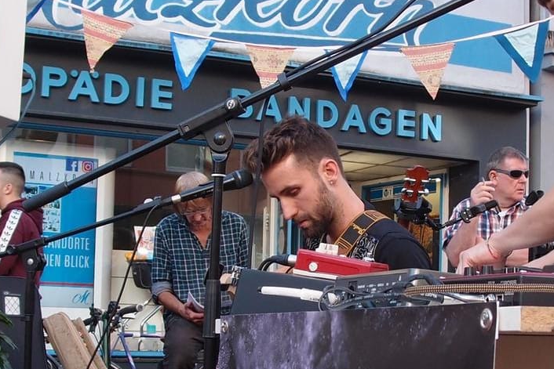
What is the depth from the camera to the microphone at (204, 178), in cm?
301.6
